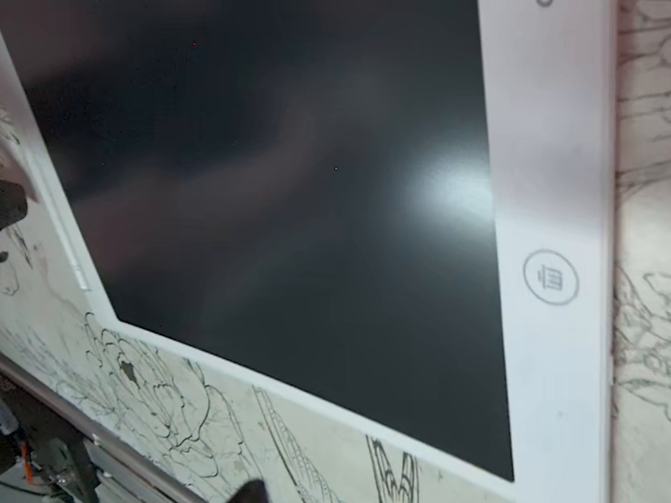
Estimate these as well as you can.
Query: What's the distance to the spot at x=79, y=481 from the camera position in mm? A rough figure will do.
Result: 457
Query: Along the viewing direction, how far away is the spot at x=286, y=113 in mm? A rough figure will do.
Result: 159
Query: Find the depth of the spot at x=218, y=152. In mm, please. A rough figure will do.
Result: 189
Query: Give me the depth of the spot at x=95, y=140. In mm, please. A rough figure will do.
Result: 238
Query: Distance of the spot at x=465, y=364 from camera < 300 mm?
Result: Yes.
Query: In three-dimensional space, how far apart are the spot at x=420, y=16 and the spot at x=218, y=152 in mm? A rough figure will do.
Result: 92
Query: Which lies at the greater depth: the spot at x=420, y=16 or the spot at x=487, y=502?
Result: spot at x=487, y=502
